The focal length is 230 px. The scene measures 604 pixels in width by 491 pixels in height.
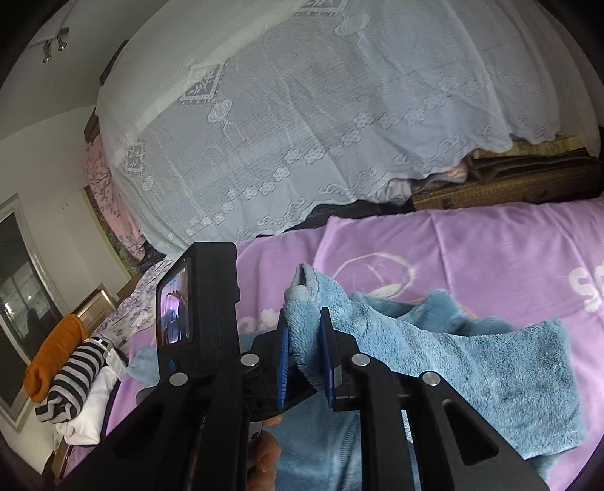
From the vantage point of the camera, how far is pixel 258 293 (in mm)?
448

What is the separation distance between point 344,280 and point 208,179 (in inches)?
22.43

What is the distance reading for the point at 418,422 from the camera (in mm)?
52

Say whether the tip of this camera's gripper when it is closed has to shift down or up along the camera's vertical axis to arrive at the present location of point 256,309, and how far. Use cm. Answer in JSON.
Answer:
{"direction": "down", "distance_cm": 5.9}

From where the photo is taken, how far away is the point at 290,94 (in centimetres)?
50.1

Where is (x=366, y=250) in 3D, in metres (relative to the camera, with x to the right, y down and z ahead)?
(0.114, -0.012, 0.420)

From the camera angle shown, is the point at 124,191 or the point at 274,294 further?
the point at 124,191

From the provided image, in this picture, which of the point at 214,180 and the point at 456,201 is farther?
the point at 214,180

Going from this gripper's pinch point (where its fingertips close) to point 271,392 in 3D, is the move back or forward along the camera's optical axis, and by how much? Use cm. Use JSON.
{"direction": "back", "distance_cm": 6.4}

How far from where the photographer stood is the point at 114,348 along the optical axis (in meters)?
0.349

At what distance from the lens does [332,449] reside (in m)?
0.156

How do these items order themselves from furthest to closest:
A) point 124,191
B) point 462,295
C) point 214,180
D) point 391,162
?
point 124,191 > point 214,180 > point 391,162 > point 462,295

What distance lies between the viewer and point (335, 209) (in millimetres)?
644

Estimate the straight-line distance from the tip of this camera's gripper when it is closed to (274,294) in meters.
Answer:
0.311

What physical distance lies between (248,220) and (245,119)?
1.067 feet

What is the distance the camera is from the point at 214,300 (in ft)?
0.377

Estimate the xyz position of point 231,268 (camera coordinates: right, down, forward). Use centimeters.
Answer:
(-4.3, 0.6, 13.3)

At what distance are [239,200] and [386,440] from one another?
2.441 ft

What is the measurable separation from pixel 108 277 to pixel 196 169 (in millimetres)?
1274

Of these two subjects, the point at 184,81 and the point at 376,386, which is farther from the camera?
the point at 184,81

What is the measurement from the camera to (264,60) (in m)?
0.457

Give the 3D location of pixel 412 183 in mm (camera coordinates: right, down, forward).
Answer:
(276, -189, 527)

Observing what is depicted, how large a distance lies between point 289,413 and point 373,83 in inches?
24.57

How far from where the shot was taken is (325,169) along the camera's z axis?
59.1cm

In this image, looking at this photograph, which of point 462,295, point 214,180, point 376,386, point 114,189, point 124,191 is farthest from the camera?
point 114,189

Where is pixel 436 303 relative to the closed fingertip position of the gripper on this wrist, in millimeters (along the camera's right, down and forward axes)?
(152, 16, 106)
